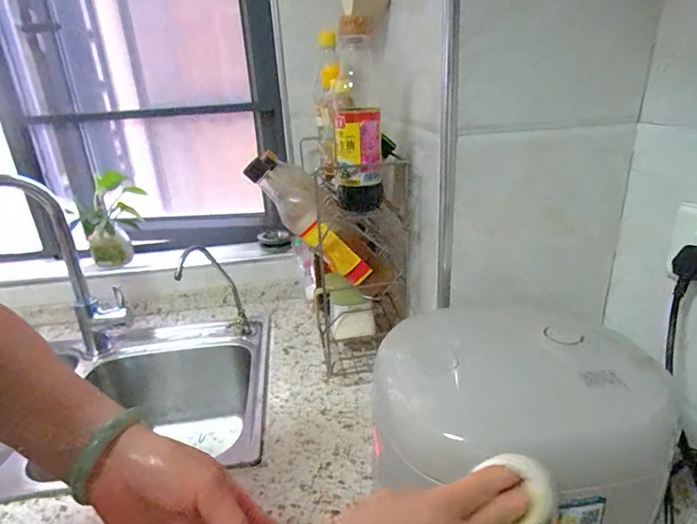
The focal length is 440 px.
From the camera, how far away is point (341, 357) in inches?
29.10

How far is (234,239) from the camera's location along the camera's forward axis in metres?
1.044

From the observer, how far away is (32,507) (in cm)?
52.8

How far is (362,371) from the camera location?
0.717 meters

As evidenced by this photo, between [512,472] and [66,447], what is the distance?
307 mm

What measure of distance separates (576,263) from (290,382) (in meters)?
0.463

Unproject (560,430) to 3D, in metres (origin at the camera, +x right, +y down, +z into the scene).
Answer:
(0.174, 0.138, 0.361)

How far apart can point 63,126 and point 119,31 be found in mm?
1656

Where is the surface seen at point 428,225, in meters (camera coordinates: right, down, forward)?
(0.113, -0.051, 0.627)

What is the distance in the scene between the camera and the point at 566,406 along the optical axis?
14.56 inches

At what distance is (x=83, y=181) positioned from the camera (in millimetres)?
1004

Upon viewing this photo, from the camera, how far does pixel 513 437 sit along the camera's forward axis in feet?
1.211

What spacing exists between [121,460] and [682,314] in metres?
0.558

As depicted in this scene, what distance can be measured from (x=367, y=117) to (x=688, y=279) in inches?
15.82

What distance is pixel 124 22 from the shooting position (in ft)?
7.349

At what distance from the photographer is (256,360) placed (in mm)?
817

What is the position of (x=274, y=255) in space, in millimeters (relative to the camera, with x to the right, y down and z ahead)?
(-167, -14, 991)

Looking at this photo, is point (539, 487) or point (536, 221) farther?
point (536, 221)

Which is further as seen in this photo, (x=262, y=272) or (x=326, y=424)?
(x=262, y=272)

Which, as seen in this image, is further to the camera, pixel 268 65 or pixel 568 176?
pixel 268 65

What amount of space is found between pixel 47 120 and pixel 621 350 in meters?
1.102

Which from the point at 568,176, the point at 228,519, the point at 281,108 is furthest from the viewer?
the point at 281,108

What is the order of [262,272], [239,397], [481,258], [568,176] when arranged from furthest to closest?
[262,272], [239,397], [481,258], [568,176]
